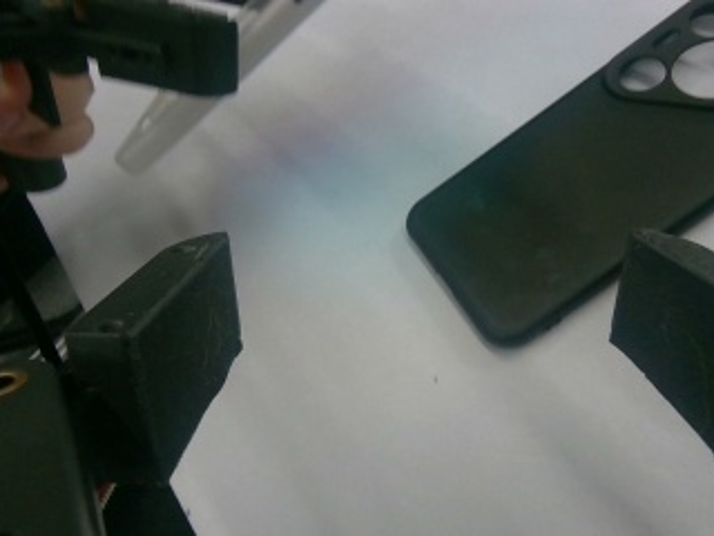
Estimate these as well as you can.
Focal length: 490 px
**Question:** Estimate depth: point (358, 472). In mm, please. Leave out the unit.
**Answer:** 183

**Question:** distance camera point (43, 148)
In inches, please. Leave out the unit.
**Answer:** 8.8

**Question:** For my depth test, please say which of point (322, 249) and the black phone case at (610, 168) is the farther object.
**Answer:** point (322, 249)

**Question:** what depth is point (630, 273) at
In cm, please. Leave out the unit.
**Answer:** 8.6

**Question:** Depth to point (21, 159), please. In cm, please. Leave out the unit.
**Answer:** 22.8

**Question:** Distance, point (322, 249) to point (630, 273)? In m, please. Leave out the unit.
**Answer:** 0.162

